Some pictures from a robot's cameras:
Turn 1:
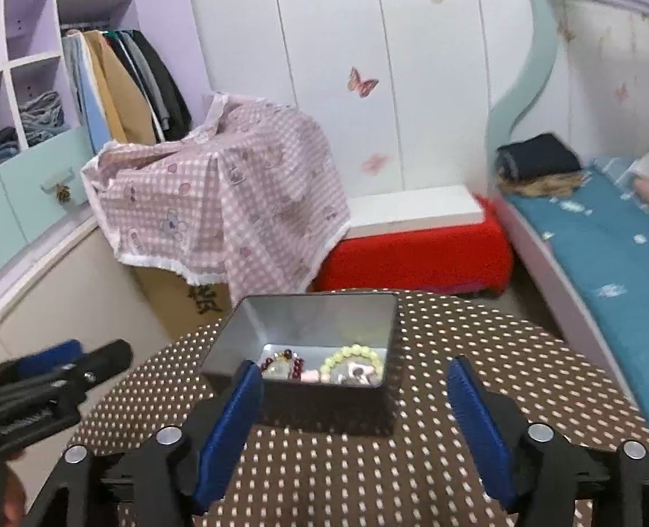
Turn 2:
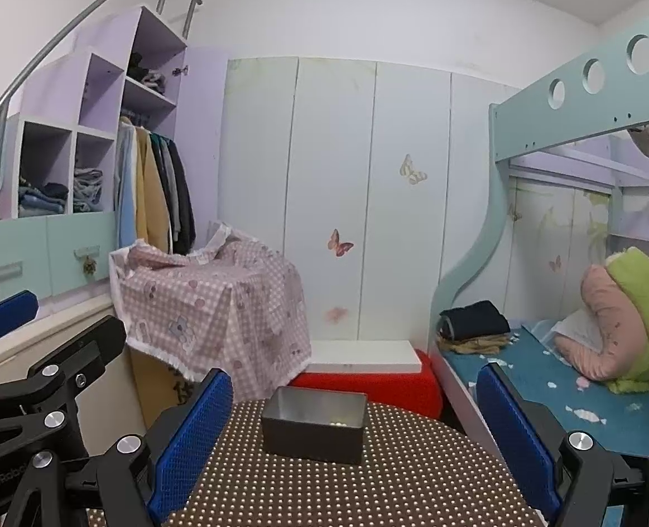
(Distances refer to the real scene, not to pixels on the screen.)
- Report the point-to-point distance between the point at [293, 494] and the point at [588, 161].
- About 1659 mm.
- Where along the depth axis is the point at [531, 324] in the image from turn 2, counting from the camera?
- About 1701 mm.
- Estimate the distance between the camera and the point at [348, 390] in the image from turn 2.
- About 1450 mm.
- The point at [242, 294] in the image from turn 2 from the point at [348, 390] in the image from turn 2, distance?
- About 708 mm.
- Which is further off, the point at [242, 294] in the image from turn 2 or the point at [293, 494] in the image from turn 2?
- The point at [242, 294] in the image from turn 2.
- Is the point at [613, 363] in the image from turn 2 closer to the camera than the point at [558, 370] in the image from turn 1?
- No.
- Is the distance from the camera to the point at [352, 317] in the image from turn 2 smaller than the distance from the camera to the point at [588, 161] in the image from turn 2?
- No.
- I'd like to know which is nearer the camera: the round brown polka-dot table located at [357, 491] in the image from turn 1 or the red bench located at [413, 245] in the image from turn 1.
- The round brown polka-dot table.
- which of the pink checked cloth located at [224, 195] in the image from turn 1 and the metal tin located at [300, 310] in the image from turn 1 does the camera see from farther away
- The pink checked cloth.
